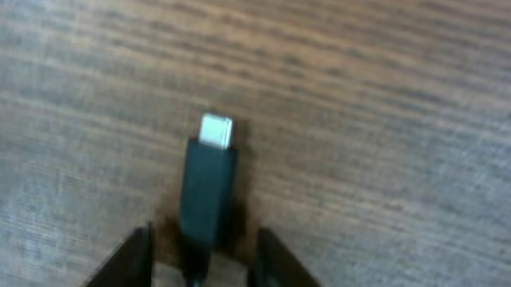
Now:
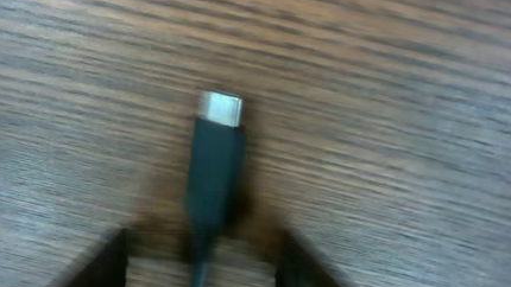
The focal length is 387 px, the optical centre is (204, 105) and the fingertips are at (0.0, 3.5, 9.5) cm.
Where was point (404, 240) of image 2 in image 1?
[400, 278]
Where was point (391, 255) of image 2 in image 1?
out of view
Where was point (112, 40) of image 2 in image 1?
[126, 75]
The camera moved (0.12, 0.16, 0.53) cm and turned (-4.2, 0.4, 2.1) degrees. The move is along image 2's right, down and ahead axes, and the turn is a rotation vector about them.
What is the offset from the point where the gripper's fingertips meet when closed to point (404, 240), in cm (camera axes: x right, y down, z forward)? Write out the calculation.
Match in image 1: (400, 278)
Lens distortion: small
With the camera's turn undone = (400, 278) rotated by (4.2, -0.4, -2.1) degrees = (397, 238)
Disparity in x = 397 - 404 = -7 px, too small to triangulate
Depth ~ 9.3 cm
Right of the camera = (x - centre x) * depth / focal length = (404 - 204) * 9.3 / 387 = 4.8 cm
Down from the camera = (y - centre y) * depth / focal length = (240 - 105) * 9.3 / 387 = 3.2 cm
Offset = (right, down, depth) - fingertips = (4.8, 3.2, 9.3) - (0.0, 3.5, 9.5) = (4.8, -0.3, -0.2) cm
If I closed now, would that point be between the fingertips? maybe
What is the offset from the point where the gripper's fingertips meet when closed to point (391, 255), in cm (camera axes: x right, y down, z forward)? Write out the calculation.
Match in image 1: out of view, so can't triangulate
Depth ~ 9.5 cm
Right of the camera = (x - centre x) * depth / focal length = (391 - 204) * 9.5 / 387 = 4.6 cm
Down from the camera = (y - centre y) * depth / focal length = (255 - 105) * 9.5 / 387 = 3.7 cm
Offset = (right, down, depth) - fingertips = (4.6, 3.7, 9.5) - (0.0, 3.5, 9.5) = (4.6, 0.2, 0.0) cm
If I closed now, would that point be between the fingertips? maybe
